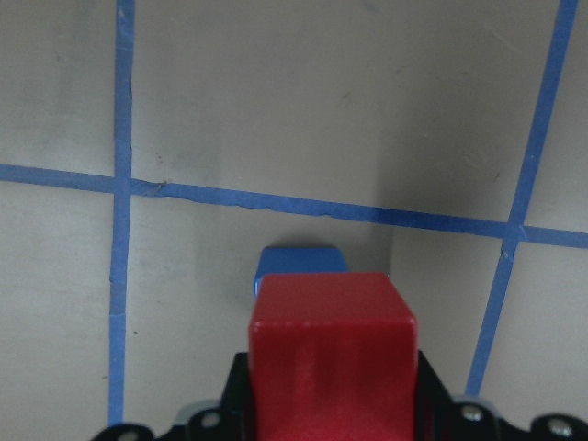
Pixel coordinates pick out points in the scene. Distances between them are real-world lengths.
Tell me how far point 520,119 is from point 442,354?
15.4 cm

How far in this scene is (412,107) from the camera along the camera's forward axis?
0.244 m

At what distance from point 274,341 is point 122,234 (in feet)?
0.556

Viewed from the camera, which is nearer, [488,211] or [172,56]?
[172,56]

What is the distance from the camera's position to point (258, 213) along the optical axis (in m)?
0.258

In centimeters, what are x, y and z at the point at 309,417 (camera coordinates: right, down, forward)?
(0.4, 6.0, 13.1)

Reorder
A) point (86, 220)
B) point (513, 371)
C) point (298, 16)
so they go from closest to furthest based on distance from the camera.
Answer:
point (298, 16), point (86, 220), point (513, 371)

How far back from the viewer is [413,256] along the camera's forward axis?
26.6 cm

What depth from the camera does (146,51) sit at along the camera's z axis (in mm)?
236

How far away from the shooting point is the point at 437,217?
259 millimetres

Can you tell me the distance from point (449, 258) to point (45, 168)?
24.9 cm

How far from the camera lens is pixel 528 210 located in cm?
25.9

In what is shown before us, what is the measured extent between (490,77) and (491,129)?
29mm

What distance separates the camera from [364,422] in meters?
0.131

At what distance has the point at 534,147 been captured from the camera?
25.0 cm

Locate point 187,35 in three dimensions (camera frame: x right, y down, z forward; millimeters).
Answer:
(-59, -102, 234)

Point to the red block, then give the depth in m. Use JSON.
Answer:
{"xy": [332, 353], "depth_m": 0.128}

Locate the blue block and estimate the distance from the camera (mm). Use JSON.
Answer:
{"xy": [300, 260], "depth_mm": 243}
